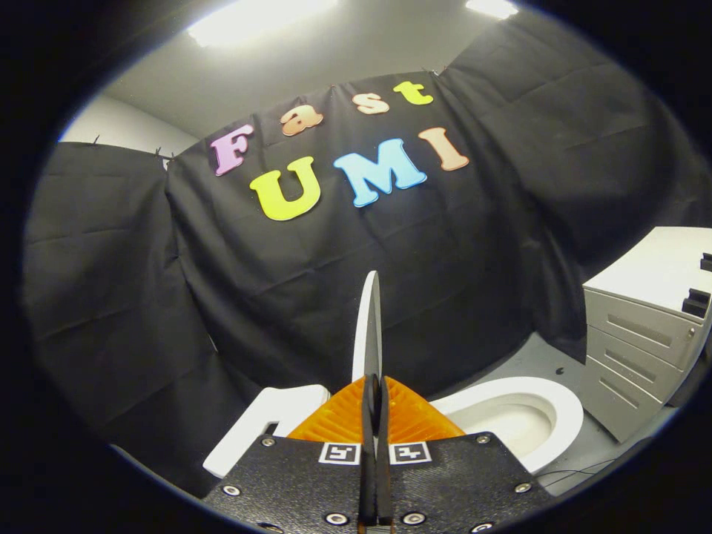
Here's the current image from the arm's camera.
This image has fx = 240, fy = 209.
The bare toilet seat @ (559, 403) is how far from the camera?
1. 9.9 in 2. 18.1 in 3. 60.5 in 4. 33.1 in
1

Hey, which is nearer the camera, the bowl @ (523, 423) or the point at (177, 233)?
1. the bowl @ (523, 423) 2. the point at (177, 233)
1

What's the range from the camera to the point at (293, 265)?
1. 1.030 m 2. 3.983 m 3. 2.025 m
1

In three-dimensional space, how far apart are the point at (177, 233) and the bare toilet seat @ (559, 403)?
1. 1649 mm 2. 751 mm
1

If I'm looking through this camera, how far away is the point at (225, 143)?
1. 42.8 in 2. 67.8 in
1

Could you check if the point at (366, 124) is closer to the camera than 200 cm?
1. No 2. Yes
2

